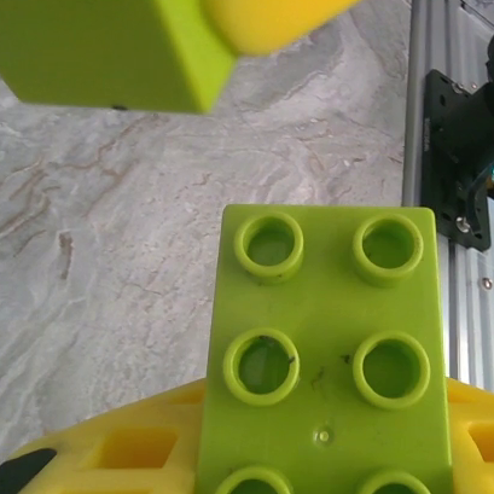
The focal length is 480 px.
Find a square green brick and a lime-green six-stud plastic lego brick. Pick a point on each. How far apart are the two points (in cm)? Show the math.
Square green brick: at (99, 30), depth ≈ 5.5 cm
Lime-green six-stud plastic lego brick: at (325, 407), depth ≈ 5.9 cm
Difference across the image ≈ 5.3 cm
Depth difference = 5.9 − 5.5 = 0.4 cm
Distance = √(difference across the image² + depth difference²) = √(5.3² + 0.4²) = 5.3 cm
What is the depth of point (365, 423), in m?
0.06
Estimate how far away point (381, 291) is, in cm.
6.5
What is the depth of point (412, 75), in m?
0.48
